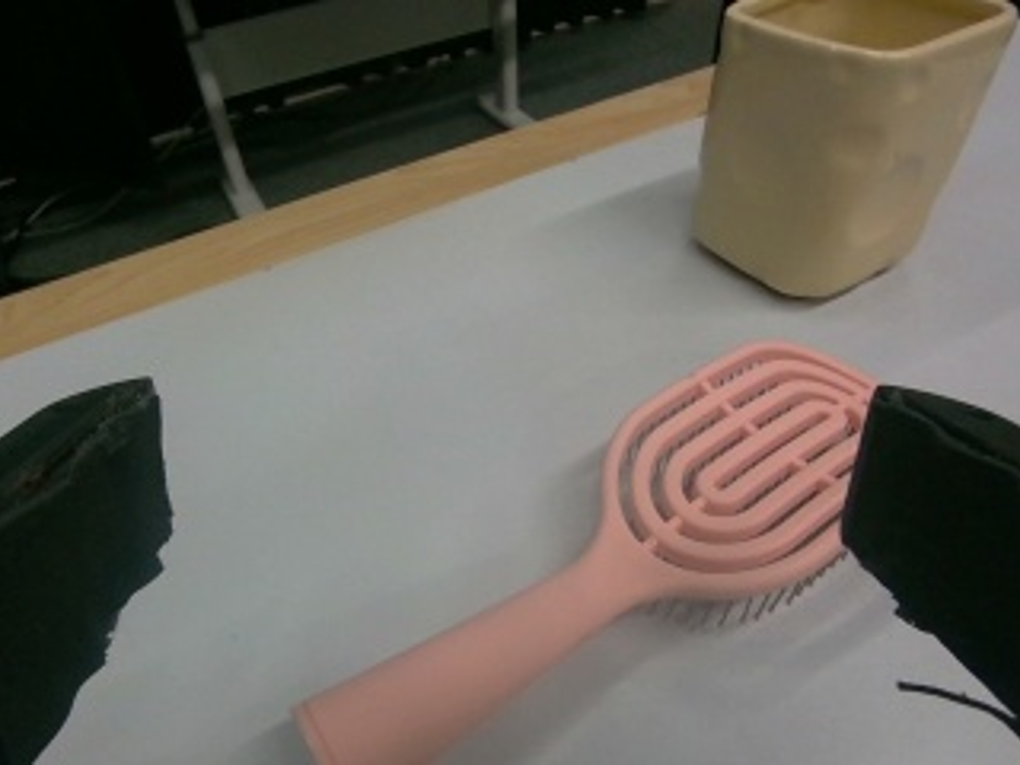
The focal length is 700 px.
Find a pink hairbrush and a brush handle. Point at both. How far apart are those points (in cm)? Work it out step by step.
Pink hairbrush: pixel (728, 460), depth ≈ 21.5 cm
Brush handle: pixel (390, 718), depth ≈ 16.7 cm
Offset in the image plane ≈ 11.7 cm
Depth offset = 21.5 - 16.7 = 4.8 cm
Total distance = √(offset in the image plane² + depth offset²) = √(11.7² + 4.8²) = 12.6 cm
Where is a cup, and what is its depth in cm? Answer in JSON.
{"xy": [849, 84], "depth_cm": 24.3}
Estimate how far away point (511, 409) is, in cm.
28.2
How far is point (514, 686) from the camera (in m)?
0.181
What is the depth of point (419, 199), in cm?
44.4
